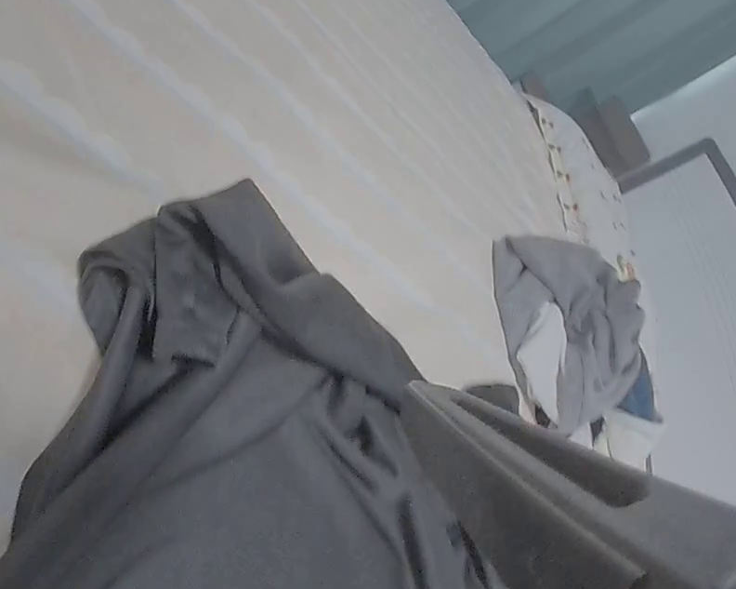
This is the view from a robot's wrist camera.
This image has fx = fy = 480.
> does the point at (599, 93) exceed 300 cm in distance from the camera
no
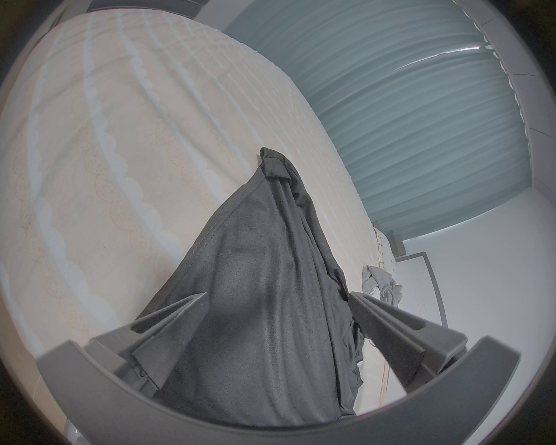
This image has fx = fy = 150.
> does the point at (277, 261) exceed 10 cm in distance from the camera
yes
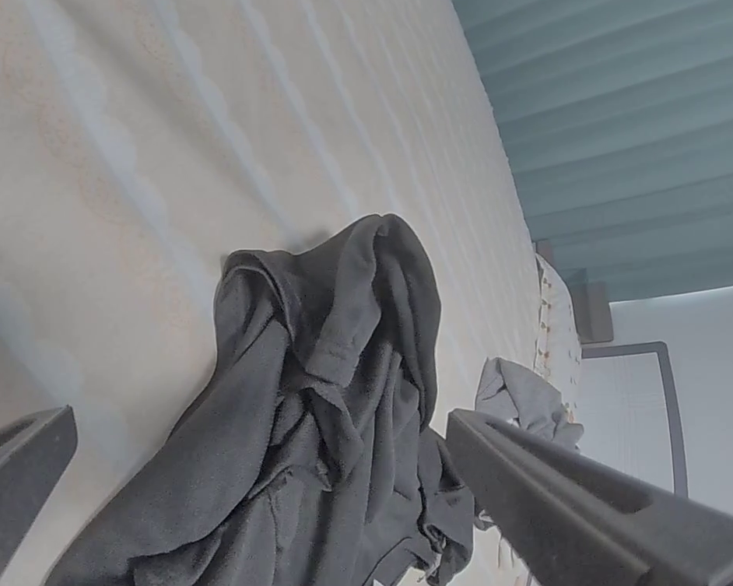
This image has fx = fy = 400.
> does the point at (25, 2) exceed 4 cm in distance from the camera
yes
